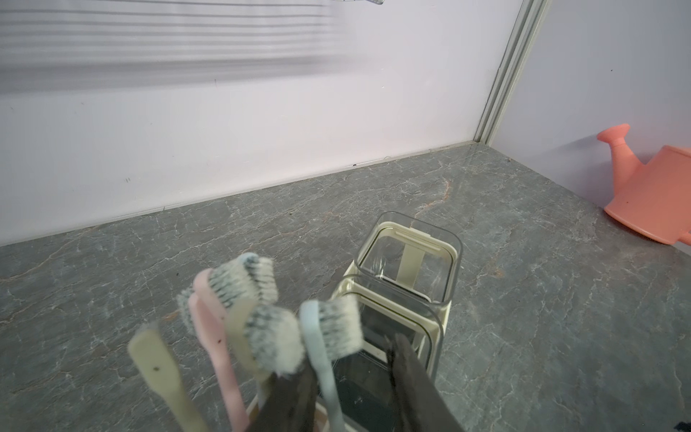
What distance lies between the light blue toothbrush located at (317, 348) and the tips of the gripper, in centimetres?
2.9
